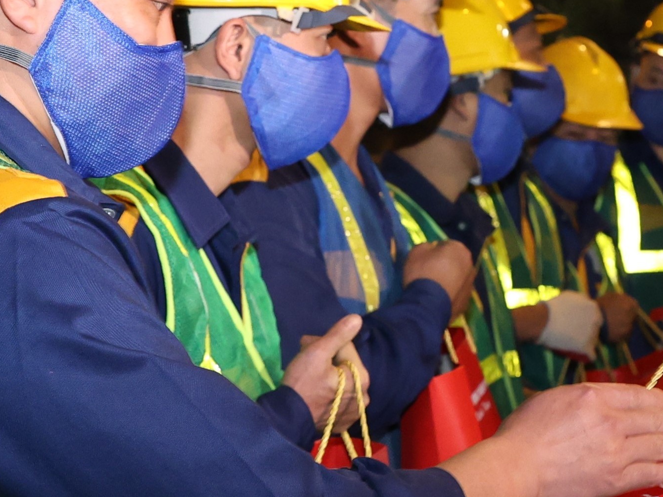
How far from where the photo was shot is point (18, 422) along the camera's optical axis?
184 centimetres

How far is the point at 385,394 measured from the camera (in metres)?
3.45

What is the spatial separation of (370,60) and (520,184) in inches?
106

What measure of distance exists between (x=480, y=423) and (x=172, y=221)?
1.25m

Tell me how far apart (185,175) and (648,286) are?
4.91 metres

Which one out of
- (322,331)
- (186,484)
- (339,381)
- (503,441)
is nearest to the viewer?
(186,484)

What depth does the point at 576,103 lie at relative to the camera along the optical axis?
758 cm

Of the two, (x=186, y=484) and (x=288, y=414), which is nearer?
(x=186, y=484)

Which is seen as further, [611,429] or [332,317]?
[332,317]

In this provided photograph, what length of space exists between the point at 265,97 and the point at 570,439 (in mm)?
1584

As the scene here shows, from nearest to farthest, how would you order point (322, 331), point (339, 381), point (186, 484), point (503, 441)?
point (186, 484) < point (503, 441) < point (339, 381) < point (322, 331)

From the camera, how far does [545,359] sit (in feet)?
21.2

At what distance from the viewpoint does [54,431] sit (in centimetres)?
184

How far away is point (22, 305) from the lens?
184 cm

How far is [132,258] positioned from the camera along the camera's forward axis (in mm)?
2054

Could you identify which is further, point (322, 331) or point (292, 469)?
point (322, 331)

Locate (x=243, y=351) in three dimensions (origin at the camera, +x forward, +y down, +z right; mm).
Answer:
(3079, 230, -192)

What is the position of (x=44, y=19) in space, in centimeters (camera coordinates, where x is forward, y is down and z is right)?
(235, -39, -48)

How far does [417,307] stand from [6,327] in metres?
1.98

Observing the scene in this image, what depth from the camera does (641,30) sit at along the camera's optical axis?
8862 millimetres

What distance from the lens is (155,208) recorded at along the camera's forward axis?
9.69 feet

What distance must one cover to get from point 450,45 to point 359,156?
152 centimetres

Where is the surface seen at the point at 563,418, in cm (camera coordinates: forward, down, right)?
(227, 29, 39)
